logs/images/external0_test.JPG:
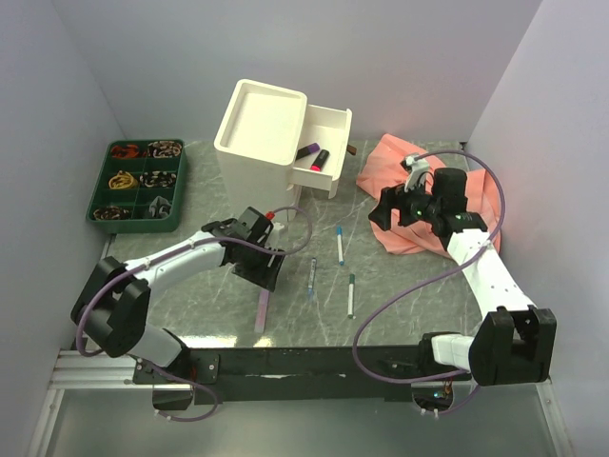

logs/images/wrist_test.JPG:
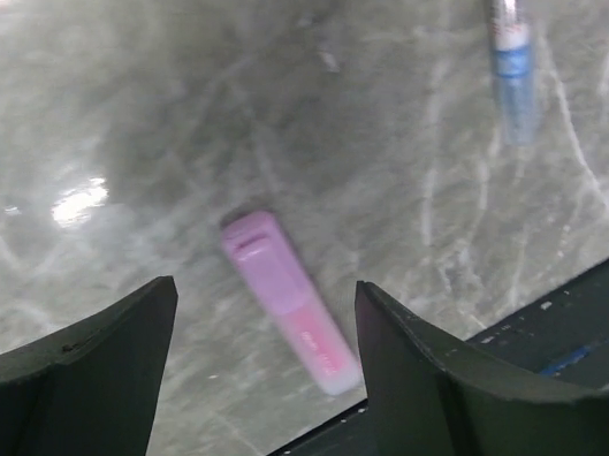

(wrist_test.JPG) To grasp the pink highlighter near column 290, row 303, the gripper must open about 24 millimetres.
